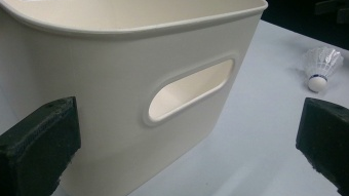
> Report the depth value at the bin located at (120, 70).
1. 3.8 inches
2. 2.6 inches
1
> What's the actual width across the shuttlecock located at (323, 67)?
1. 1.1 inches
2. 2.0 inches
2
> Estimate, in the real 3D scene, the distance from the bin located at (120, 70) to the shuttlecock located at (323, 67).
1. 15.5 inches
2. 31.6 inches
1
